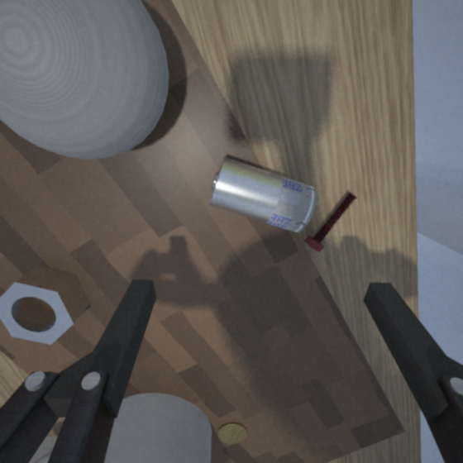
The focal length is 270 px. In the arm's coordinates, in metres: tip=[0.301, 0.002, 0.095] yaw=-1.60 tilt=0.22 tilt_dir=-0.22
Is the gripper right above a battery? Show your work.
Battery: pixel (263, 196)
Going straight down, the gripper lands at: (247, 239)
Offset right in the image ≈ 0.004 m
Offset up in the image ≈ 0.032 m
Image right, in the arm's axes = (cos(yaw), sin(yaw)) = (cos(-1.60), sin(-1.60)) = (-0.029, -1.000)
Image up, in the arm's axes = (-sin(yaw), cos(yaw)) = (1.000, -0.029)
Move = offset right * image right + offset up * image up = 0.004 * (-0.029, -1.000) + 0.032 * (1.000, -0.029) = (0.032, -0.005) m
Target = tip + move = (0.301, 0.002) + (0.032, -0.005) = (0.333, -0.003) m
Length of the move = sqrt(0.032^2 + (-0.005)^2) = 0.032 m
Lined up (within 0.02 m)? 0.032 >= 0.02, so no
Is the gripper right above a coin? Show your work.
Coin: pixel (231, 432)
Going straight down, the gripper lands at: (247, 239)
Offset right in the image ≈ -0.008 m
Offset up in the image ≈ -0.170 m
Image right, in the arm's axes = (cos(yaw), sin(yaw)) = (cos(-1.60), sin(-1.60)) = (-0.029, -1.000)
Image up, in the arm's axes = (-sin(yaw), cos(yaw)) = (1.000, -0.029)
Move = offset right * image right + offset up * image up = -0.008 * (-0.029, -1.000) + (-0.170) * (1.000, -0.029) = (-0.170, 0.013) m
Target = tip + move = (0.301, 0.002) + (-0.170, 0.013) = (0.131, 0.015) m
Length of the move = sqrt((-0.170)^2 + 0.013^2) = 0.170 m
Lined up (within 0.02 m)? 0.170 >= 0.02, so no
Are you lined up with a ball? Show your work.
Ball: pixel (81, 74)
Going straight down, the gripper lands at: (247, 239)
Offset right in the image ≈ -0.056 m
Offset up in the image ≈ 0.076 m
Image right, in the arm's axes = (cos(yaw), sin(yaw)) = (cos(-1.60), sin(-1.60)) = (-0.029, -1.000)
Image up, in the arm's axes = (-sin(yaw), cos(yaw)) = (1.000, -0.029)
Move = offset right * image right + offset up * image up = -0.056 * (-0.029, -1.000) + 0.076 * (1.000, -0.029) = (0.078, 0.054) m
Target = tip + move = (0.301, 0.002) + (0.078, 0.054) = (0.379, 0.056) m
Length of the move = sqrt(0.078^2 + 0.054^2) = 0.095 m
Lined up (within 0.02 m)? 0.095 >= 0.02, so no
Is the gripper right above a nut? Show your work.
Nut: pixel (35, 314)
Going straight down, the gripper lands at: (247, 239)
Offset right in the image ≈ -0.133 m
Offset up in the image ≈ -0.047 m
Image right, in the arm's axes = (cos(yaw), sin(yaw)) = (cos(-1.60), sin(-1.60)) = (-0.029, -1.000)
Image up, in the arm's axes = (-sin(yaw), cos(yaw)) = (1.000, -0.029)
Move = offset right * image right + offset up * image up = -0.133 * (-0.029, -1.000) + (-0.047) * (1.000, -0.029) = (-0.043, 0.134) m
Target = tip + move = (0.301, 0.002) + (-0.043, 0.134) = (0.258, 0.136) m
Length of the move = sqrt((-0.043)^2 + 0.134^2) = 0.141 m
Lined up (within 0.02 m)? 0.141 >= 0.02, so no
